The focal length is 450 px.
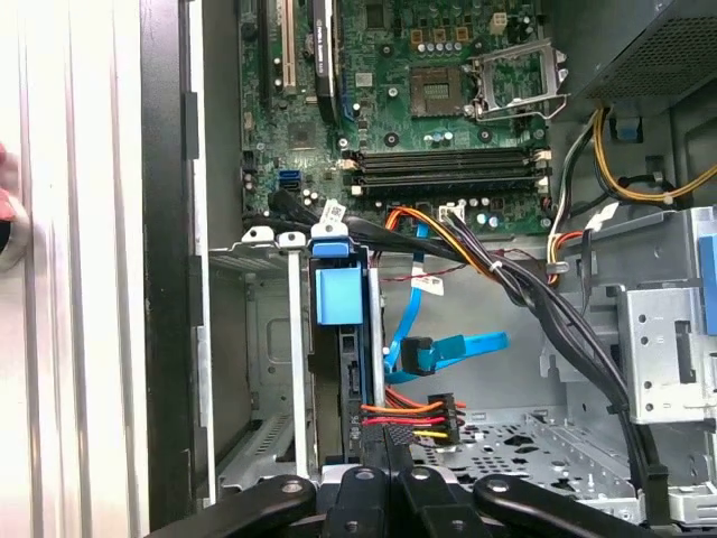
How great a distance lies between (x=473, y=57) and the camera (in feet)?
1.163

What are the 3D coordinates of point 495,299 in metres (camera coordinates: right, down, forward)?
(0.115, 0.021, 0.365)

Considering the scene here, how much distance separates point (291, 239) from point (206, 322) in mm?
54

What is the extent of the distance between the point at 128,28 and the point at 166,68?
0.252 meters

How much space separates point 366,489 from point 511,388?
0.934ft

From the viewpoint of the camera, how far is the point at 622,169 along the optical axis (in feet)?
1.189

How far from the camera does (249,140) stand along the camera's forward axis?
35.7cm

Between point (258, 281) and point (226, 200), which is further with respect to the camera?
point (258, 281)

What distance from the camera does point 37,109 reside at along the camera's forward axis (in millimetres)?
384

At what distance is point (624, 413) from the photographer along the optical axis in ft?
0.745

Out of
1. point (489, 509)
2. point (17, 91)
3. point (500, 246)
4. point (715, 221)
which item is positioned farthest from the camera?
point (17, 91)

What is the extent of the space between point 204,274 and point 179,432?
0.069 metres

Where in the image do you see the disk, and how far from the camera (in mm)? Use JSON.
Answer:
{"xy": [337, 296], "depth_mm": 208}

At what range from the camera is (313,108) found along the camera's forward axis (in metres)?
0.358

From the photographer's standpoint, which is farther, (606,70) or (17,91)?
(17,91)

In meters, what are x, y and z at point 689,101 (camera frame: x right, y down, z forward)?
(0.259, -0.134, 0.340)

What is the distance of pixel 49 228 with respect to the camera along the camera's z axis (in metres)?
0.377

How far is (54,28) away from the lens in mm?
388
